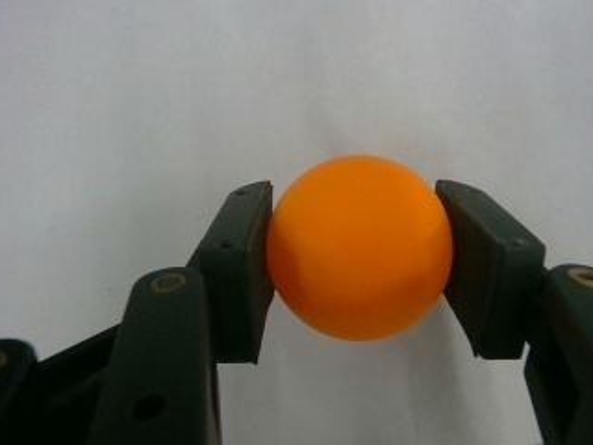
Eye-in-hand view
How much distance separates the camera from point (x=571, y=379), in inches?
2.3 inches.
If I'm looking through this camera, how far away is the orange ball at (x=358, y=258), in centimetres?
8.2 centimetres.
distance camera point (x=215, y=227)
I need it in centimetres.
8.5 centimetres.
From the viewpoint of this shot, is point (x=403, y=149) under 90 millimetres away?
No.
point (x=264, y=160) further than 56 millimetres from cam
Yes.
